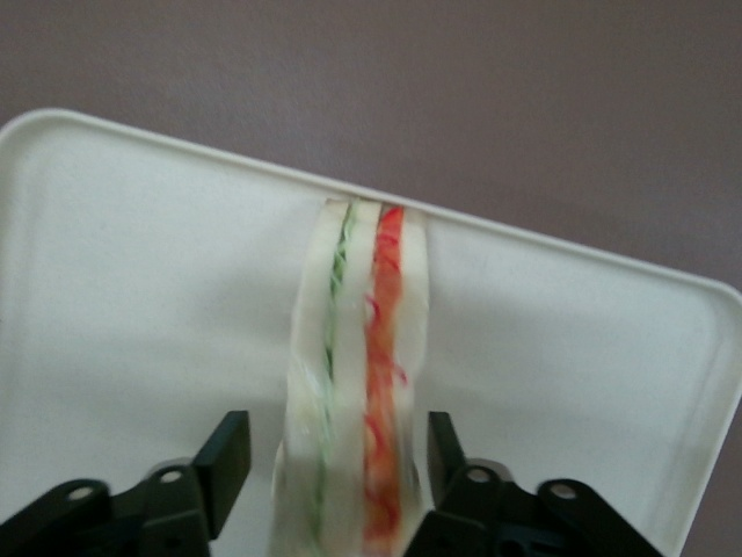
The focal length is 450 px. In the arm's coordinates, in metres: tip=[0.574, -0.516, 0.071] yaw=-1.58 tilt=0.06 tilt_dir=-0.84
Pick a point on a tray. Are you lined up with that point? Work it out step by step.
Tray: pixel (586, 364)
Spot straight below the gripper: (341, 422)
Gap right in the picture: about 0.127 m
Gap up in the picture: about 0.000 m
Picture right, in the arm's axes = (cos(yaw), sin(yaw)) = (cos(-1.58), sin(-1.58)) = (-0.009, -1.000)
Picture up, in the arm's axes = (-sin(yaw), cos(yaw)) = (1.000, -0.009)
Move = gap right * picture right + gap up * picture up = 0.127 * (-0.009, -1.000) + 0.000 * (1.000, -0.009) = (-0.001, -0.127) m
Target = tip + move = (0.574, -0.516) + (-0.001, -0.127) = (0.573, -0.643) m
Distance to move = sqrt((-0.001)^2 + (-0.127)^2) = 0.127 m
Lined up (within 0.02 m)? 0.127 >= 0.02, so no
